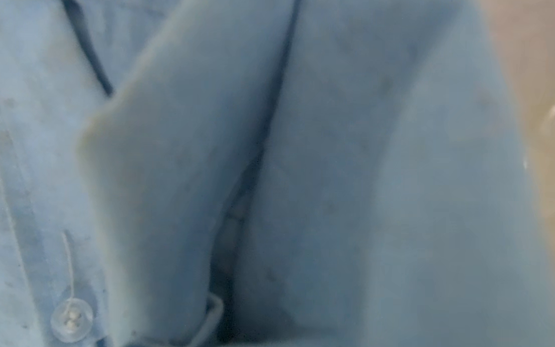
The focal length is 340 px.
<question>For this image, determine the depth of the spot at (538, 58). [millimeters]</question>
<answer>Roughly 92 mm from the viewpoint.</answer>
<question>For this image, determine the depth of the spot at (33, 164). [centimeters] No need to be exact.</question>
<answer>It's 9 cm away.</answer>
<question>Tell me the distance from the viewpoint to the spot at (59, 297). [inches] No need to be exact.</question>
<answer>Roughly 4 in from the viewpoint.</answer>
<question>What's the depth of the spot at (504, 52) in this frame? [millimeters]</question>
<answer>I'd estimate 92 mm.</answer>
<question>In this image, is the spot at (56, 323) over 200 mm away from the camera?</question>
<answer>No</answer>
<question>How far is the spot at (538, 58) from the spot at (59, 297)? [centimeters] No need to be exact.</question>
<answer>I get 14 cm.</answer>
